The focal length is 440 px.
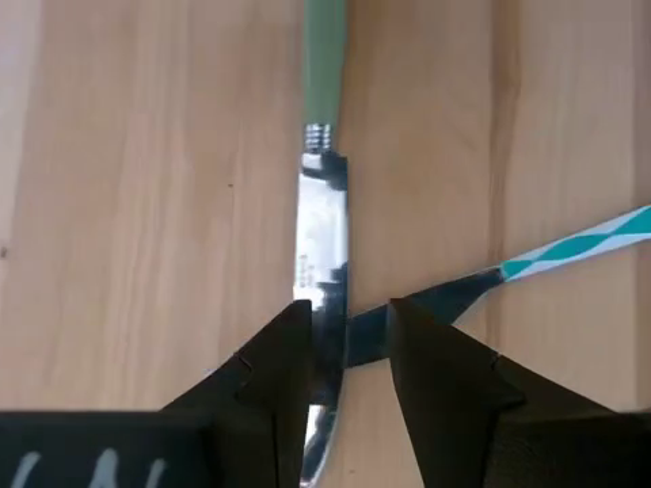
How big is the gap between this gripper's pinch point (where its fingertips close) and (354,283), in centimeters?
4.8

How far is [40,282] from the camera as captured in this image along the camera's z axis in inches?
6.67

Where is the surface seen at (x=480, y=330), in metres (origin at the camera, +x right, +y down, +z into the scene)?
(0.053, 0.029, 0.151)

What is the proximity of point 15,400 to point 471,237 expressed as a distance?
0.183 m

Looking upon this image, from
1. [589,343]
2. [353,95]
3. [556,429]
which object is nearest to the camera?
[556,429]

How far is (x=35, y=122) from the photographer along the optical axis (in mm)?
180

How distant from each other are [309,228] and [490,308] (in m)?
0.068

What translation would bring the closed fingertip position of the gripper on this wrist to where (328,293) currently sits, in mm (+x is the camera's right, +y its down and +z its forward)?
(-5, -3, 42)

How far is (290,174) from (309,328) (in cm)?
8.7

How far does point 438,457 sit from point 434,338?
0.067ft

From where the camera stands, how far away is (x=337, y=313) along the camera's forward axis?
0.150 meters

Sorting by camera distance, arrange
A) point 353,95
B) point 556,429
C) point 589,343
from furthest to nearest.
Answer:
point 353,95, point 589,343, point 556,429

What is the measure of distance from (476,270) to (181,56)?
0.142 m

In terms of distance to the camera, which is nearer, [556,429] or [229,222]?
[556,429]

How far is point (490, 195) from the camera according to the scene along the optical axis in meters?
0.157

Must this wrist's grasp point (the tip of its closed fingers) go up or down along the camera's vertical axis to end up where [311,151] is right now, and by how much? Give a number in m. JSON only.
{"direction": "up", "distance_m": 0.055}

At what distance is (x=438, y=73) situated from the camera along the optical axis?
16.5cm

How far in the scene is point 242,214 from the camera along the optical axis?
165 millimetres

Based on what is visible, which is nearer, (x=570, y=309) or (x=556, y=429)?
(x=556, y=429)

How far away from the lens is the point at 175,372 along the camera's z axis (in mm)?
159

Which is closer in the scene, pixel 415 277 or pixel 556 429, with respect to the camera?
pixel 556 429

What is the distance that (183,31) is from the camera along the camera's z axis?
0.585 feet

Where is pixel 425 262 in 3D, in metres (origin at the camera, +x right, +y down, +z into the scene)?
(0.035, 0.006, 0.156)

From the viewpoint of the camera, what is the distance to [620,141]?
0.155 meters

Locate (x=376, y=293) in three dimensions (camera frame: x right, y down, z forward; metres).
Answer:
(0.018, 0.018, 0.156)

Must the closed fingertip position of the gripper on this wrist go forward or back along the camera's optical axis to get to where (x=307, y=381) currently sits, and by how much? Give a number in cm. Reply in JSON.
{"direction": "back", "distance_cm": 2.1}
